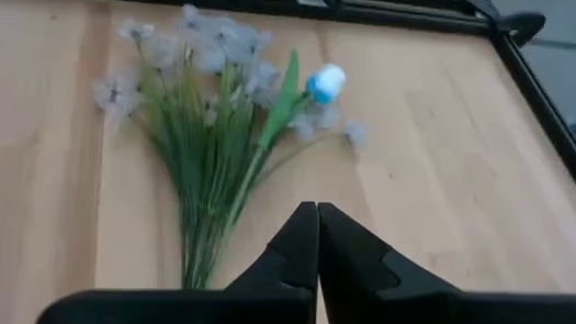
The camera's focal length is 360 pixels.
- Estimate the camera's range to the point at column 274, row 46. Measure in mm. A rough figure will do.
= 409
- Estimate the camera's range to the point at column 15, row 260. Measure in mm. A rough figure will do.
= 236
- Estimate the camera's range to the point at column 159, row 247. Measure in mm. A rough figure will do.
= 268
